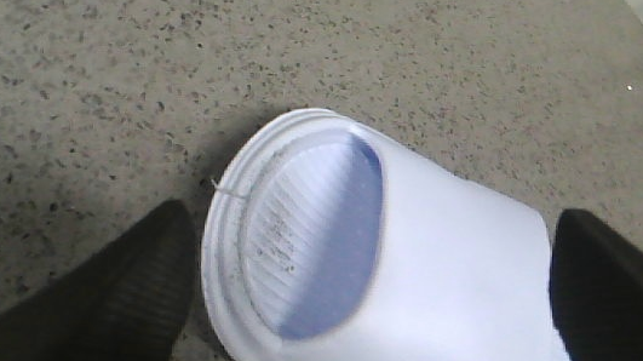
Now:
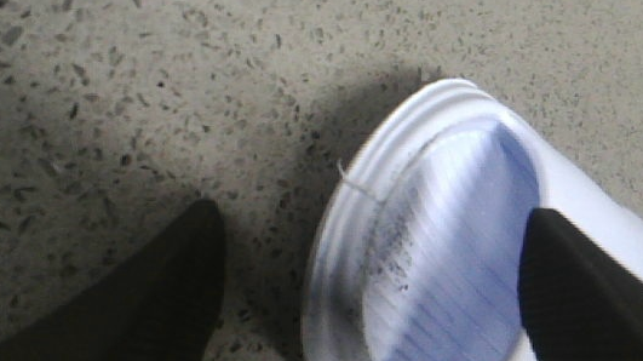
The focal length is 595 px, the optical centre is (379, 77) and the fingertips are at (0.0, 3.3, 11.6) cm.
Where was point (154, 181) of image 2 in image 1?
[77, 219]
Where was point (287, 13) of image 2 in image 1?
[165, 85]
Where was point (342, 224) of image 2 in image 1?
[218, 220]
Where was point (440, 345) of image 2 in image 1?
[324, 307]
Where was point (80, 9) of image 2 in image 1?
[4, 107]
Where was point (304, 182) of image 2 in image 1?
[200, 206]
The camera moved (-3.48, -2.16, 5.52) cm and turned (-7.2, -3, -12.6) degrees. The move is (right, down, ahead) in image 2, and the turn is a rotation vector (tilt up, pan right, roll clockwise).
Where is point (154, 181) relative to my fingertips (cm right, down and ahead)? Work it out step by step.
In image 1: (77, 219)
Lens distortion: small
With the camera's turn undone = (77, 219) rotated by (7.2, 3, 12.6) degrees = (105, 77)
Disparity in y = 77 - 181 = -104 px
Pixels from centre = 77 - 77 = 0 px
Depth = (focal length * move down - pixels from centre * move ahead) / disparity = (595 * (-2.16) - 0 * 5.52) / (-104) = (-1285.2 - 0) / (-104) = -1285.2 / (-104) = 12.4 cm
Right of the camera = (x - centre x) * depth / focal length = (154 - 379) * 12.4 / 595 = -4.7 cm
Down from the camera = (y - centre y) * depth / focal length = (181 - 77) * 12.4 / 595 = 2.2 cm
Offset = (right, down, depth) - fingertips = (-4.7, 2.2, 12.4) - (0.0, 3.3, 11.6) = (-4.7, -1.1, 0.8) cm
Is that point where the fingertips would close? maybe
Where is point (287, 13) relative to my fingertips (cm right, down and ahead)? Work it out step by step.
In image 1: (165, 85)
Lens distortion: small
With the camera's turn undone = (165, 85) rotated by (7.2, 3, 12.6) degrees = (209, -32)
Disparity in x = 209 - 287 = -78 px
Pixels from centre = 209 - 379 = -170 px
Depth = (focal length * move right - pixels from centre * move ahead) / disparity = (595 * (-3.48) - (-170) * 5.52) / (-78) = (-2070.6 - (-938.4)) / (-78) = -1132.2 / (-78) = 14.5 cm
Right of the camera = (x - centre x) * depth / focal length = (287 - 379) * 14.5 / 595 = -2.2 cm
Down from the camera = (y - centre y) * depth / focal length = (13 - 77) * 14.5 / 595 = -1.6 cm
Offset = (right, down, depth) - fingertips = (-2.2, -1.6, 14.5) - (0.0, 3.3, 11.6) = (-2.2, -4.9, 2.9) cm
Is that point where the fingertips would close? no
